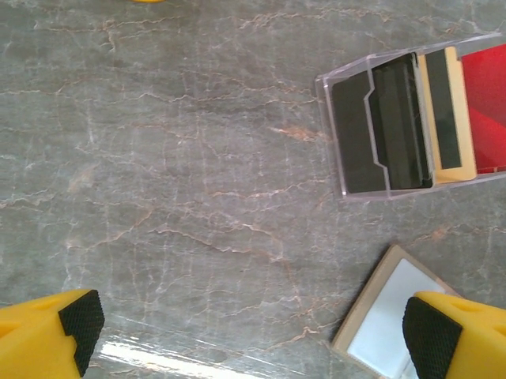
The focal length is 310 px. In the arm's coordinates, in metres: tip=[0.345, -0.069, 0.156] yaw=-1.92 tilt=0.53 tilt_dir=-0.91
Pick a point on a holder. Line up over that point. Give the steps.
Holder: at (379, 316)
Spot straight below the gripper: (198, 235)
Offset right in the image ≈ 0.150 m
Offset up in the image ≈ -0.077 m
Image right, in the arm's axes = (cos(yaw), sin(yaw)) = (cos(-1.92), sin(-1.92)) = (-0.342, -0.940)
Image up, in the arm's axes = (-sin(yaw), cos(yaw)) = (0.940, -0.342)
Move = offset right × image right + offset up × image up = 0.150 × (-0.342, -0.940) + (-0.077) × (0.940, -0.342) = (-0.124, -0.115) m
Target = tip + move = (0.345, -0.069) + (-0.124, -0.115) = (0.221, -0.184) m
Length of the move = √((-0.124)² + (-0.115)²) = 0.169 m
Lined up before the move (within 0.02 m)? 0.169 ≥ 0.02, so no
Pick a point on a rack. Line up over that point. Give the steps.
Rack: at (326, 110)
Spot straight below the gripper: (198, 235)
Offset right in the image ≈ 0.106 m
Offset up in the image ≈ 0.097 m
Image right, in the arm's axes = (cos(yaw), sin(yaw)) = (cos(-1.92), sin(-1.92)) = (-0.342, -0.940)
Image up, in the arm's axes = (-sin(yaw), cos(yaw)) = (0.940, -0.342)
Move = offset right × image right + offset up × image up = 0.106 × (-0.342, -0.940) + 0.097 × (0.940, -0.342) = (0.055, -0.133) m
Target = tip + move = (0.345, -0.069) + (0.055, -0.133) = (0.400, -0.202) m
Length of the move = √(0.055² + (-0.133)²) = 0.144 m
Lined up before the move (within 0.02 m)? 0.144 ≥ 0.02, so no
